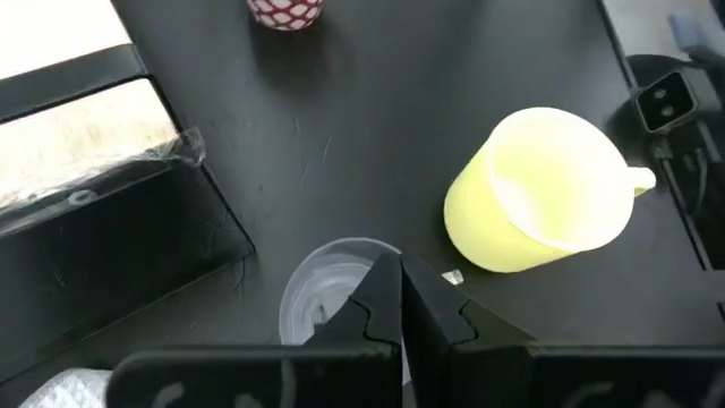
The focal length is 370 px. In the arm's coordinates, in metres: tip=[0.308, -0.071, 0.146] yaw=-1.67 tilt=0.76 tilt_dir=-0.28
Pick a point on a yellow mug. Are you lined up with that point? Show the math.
Yellow mug: at (544, 204)
Spot straight below the gripper: (344, 320)
Gap right in the image ≈ 0.135 m
Gap up in the image ≈ 0.076 m
Image right, in the arm's axes = (cos(yaw), sin(yaw)) = (cos(-1.67), sin(-1.67)) = (-0.099, -0.995)
Image up, in the arm's axes = (-sin(yaw), cos(yaw)) = (0.995, -0.099)
Move = gap right × image right + gap up × image up = 0.135 × (-0.099, -0.995) + 0.076 × (0.995, -0.099) = (0.062, -0.142) m
New position = tip + move = (0.308, -0.071) + (0.062, -0.142) = (0.370, -0.213) m
Distance to move = √(0.062² + (-0.142)²) = 0.155 m
Lined up (within 0.02 m)? 0.155 ≥ 0.02, so no
